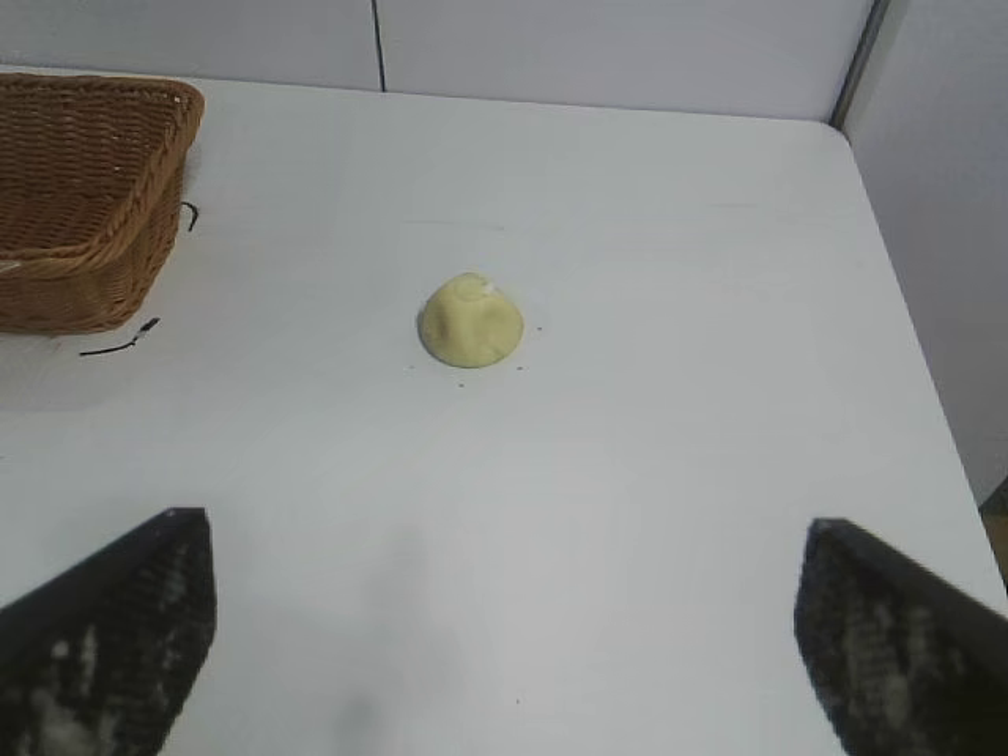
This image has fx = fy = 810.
**Question:** How much jaw opening does the pastry require? Tell me briefly.
**Answer:** To fit around the pastry, the fingers should spread 5.6cm.

